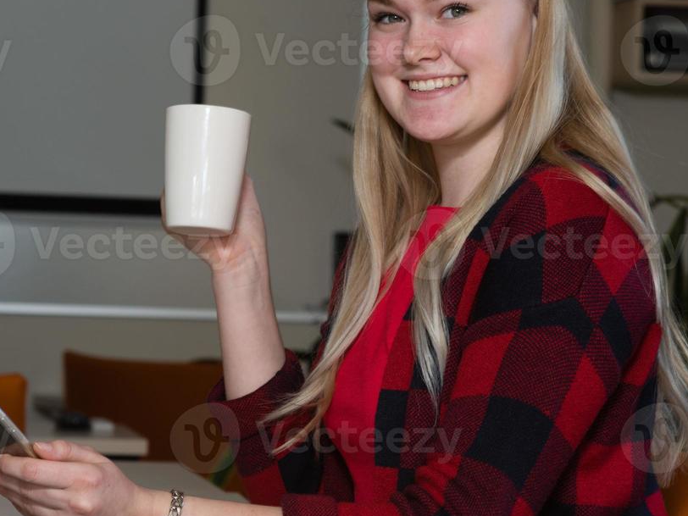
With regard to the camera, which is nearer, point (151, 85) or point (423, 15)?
point (423, 15)

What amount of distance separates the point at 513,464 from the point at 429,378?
20 cm

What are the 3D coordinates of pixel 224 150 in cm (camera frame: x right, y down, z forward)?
(-12, -11, 134)

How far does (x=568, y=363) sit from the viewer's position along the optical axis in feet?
4.05

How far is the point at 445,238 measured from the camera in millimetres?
1424

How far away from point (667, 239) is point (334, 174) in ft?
5.92

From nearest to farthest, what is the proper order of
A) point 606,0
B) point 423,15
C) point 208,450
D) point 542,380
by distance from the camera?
point 542,380
point 423,15
point 208,450
point 606,0

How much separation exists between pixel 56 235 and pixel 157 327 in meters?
0.48

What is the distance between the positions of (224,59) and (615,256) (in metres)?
3.64

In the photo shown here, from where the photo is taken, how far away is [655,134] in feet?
16.1

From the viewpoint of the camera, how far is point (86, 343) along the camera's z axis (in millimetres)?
4687

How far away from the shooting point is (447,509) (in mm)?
1212

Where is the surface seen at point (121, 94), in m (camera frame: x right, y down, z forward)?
(-0.78, -0.58, 4.76)

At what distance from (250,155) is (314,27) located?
0.51m

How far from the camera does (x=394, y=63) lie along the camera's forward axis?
1.57 meters

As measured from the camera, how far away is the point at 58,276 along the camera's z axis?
464 cm

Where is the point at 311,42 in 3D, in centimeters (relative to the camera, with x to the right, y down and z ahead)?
(-12, -77, 485)

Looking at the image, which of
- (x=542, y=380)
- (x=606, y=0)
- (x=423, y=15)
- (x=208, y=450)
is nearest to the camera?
(x=542, y=380)

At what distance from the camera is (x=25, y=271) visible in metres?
4.62

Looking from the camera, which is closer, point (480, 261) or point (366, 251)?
point (480, 261)

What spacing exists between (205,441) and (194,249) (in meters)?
1.70

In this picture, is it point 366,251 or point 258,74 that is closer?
point 366,251

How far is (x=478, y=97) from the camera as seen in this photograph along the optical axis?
152 centimetres
